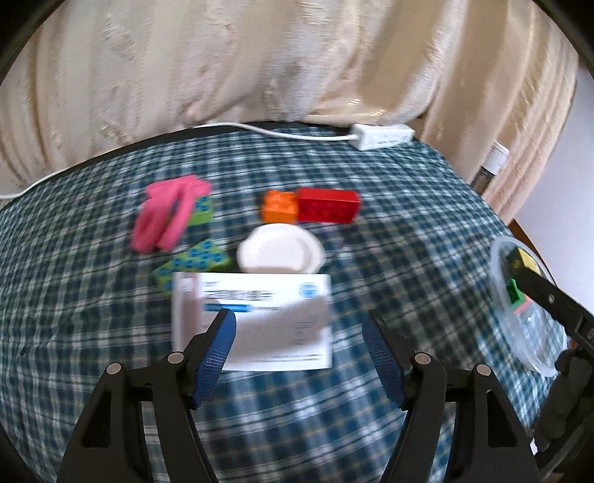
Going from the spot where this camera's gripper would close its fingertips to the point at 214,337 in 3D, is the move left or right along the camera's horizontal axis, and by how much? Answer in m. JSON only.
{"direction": "left", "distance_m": 0.034}

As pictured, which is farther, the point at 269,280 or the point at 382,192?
the point at 382,192

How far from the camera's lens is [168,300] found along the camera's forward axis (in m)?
0.162

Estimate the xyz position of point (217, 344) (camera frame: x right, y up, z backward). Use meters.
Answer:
(-0.034, -0.039, -0.087)

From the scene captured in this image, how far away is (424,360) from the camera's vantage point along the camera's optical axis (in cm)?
7.0

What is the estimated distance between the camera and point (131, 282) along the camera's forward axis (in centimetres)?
16.4

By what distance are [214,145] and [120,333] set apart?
306 millimetres

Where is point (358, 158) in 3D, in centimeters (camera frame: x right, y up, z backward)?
(10.3, 15.6, -35.3)

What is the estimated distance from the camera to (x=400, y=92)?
0.300m

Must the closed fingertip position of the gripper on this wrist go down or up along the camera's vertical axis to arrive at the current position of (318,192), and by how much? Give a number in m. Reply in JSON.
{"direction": "up", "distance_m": 0.094}

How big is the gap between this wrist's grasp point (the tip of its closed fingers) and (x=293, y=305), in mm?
9

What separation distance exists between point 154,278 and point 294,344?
13.3cm

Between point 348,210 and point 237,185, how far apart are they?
0.135 m

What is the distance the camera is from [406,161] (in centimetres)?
37.9

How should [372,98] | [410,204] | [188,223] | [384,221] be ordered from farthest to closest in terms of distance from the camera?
[372,98] > [410,204] > [384,221] > [188,223]

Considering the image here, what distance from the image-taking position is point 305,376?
0.144m

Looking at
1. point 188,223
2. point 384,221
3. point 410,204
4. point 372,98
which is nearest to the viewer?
point 188,223

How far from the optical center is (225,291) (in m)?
0.135

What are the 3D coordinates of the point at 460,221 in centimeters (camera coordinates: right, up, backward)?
(25.0, 4.7, -28.6)

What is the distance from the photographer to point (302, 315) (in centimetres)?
13.8

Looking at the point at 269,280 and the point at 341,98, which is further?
the point at 341,98

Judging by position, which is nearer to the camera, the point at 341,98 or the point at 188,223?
the point at 188,223

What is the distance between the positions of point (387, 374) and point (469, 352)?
0.540 ft

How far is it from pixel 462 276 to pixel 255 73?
408mm

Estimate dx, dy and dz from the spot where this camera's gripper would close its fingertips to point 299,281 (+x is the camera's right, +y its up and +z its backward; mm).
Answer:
(1, 16, -14)

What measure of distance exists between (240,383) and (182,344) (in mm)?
47

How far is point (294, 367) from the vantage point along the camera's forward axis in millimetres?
129
